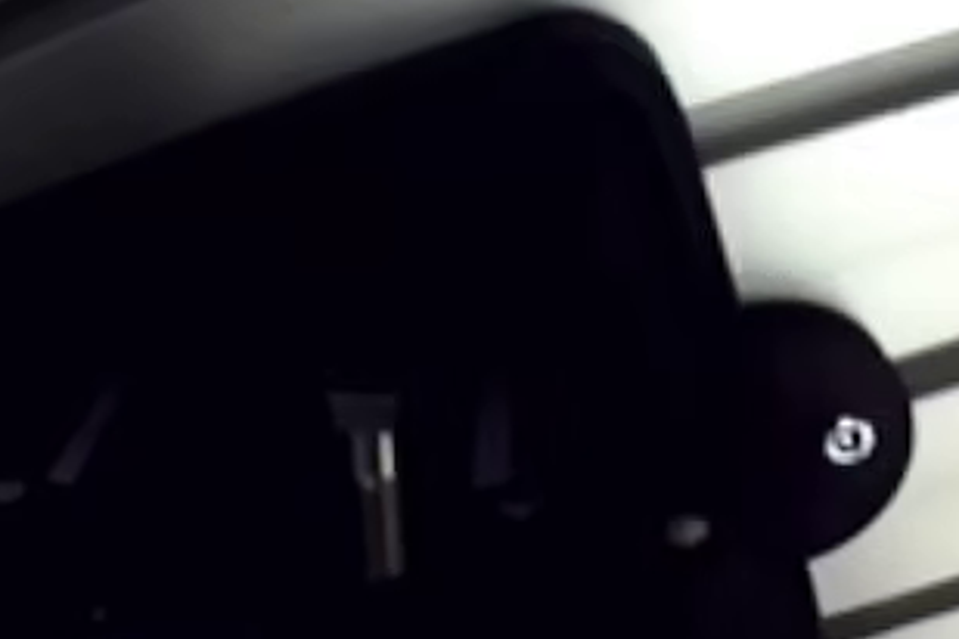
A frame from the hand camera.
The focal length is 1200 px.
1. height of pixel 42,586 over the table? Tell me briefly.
Measured up from the table, pixel 42,586 is at 7.7 centimeters.
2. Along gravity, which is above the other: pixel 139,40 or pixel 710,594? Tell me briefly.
The one that's higher is pixel 710,594.
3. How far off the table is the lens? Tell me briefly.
The camera is 16.2 centimeters above the table.
